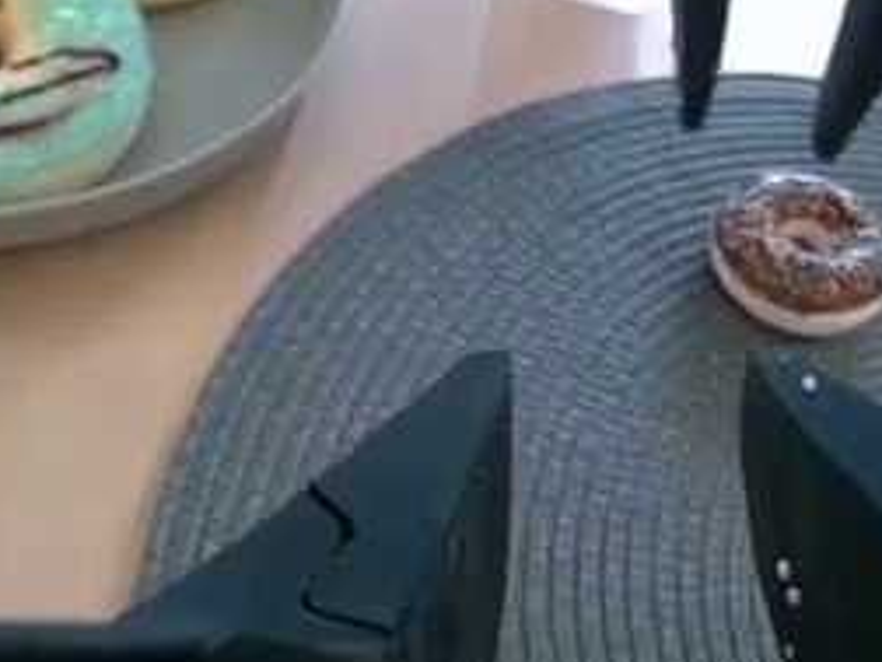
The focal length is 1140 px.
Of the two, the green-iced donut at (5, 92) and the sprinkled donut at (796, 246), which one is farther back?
sprinkled donut
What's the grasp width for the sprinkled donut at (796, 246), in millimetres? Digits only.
45
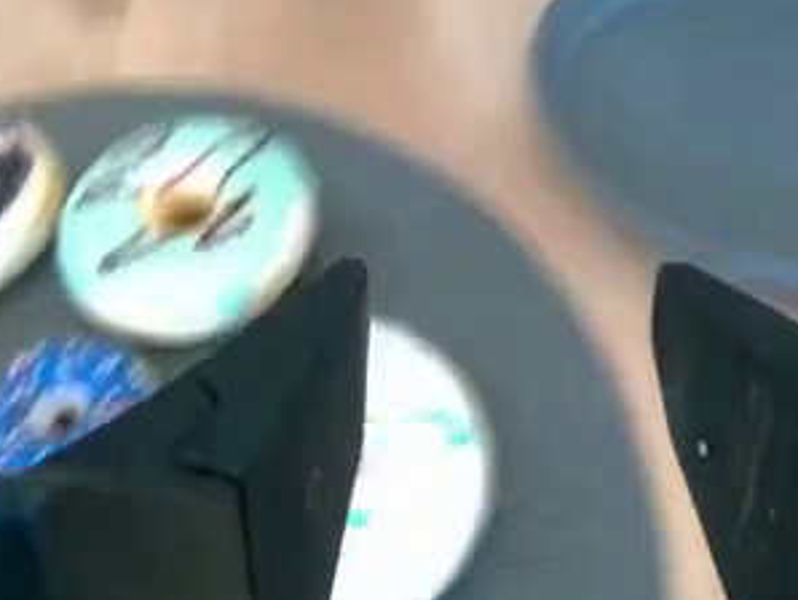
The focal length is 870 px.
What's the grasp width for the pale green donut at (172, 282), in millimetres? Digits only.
81
